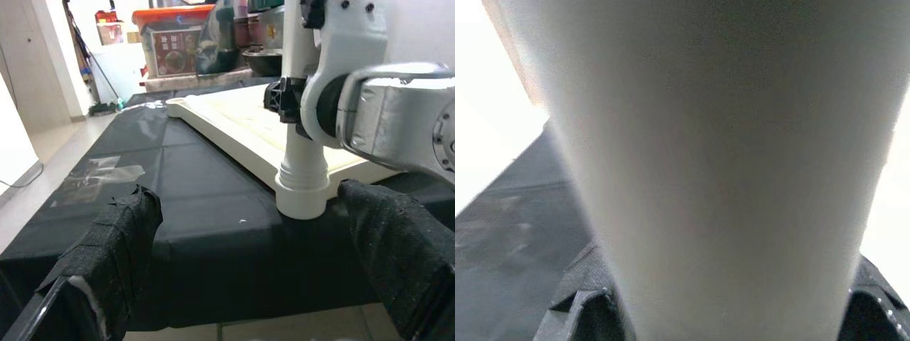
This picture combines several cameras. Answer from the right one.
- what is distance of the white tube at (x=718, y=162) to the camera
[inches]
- It's about 1.7 inches away.
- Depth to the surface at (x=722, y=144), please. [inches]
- It's roughly 1.7 inches from the lens.
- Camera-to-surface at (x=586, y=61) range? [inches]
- 1.6 inches from the camera.
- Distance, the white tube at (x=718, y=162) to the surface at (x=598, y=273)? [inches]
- Around 1.6 inches.
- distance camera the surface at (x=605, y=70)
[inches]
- That's 1.6 inches.
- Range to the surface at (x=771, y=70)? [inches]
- Maybe 1.5 inches.
